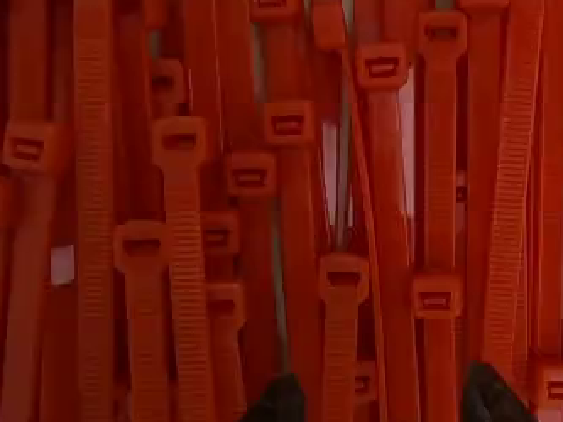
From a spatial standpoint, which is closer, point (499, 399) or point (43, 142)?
point (499, 399)

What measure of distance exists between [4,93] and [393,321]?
7.9cm

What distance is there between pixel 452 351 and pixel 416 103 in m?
0.047

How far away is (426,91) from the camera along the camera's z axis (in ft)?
0.388

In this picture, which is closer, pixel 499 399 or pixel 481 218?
pixel 499 399

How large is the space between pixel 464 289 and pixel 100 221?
0.216 ft

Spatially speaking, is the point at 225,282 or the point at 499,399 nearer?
the point at 499,399

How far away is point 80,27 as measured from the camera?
111 millimetres

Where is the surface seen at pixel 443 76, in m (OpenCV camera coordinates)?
(0.030, -0.025, 0.117)

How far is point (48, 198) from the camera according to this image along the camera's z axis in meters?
0.117

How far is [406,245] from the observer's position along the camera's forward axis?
0.121 meters

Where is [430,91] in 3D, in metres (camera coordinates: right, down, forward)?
(0.027, -0.022, 0.118)

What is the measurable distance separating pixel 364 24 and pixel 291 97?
0.019 metres

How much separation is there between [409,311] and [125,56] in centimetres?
6.8

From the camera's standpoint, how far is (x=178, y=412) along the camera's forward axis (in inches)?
4.81

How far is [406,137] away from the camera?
120 mm

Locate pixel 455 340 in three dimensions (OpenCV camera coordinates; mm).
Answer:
(33, 24, 123)

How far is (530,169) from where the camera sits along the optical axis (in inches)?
4.75

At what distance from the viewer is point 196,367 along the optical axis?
11.9cm

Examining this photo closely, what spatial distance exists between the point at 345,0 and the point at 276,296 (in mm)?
57

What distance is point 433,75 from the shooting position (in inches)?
4.62
